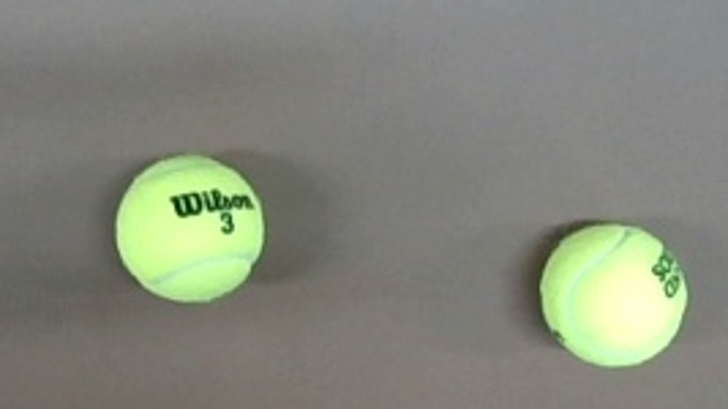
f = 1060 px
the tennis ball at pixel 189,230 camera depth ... 18 in
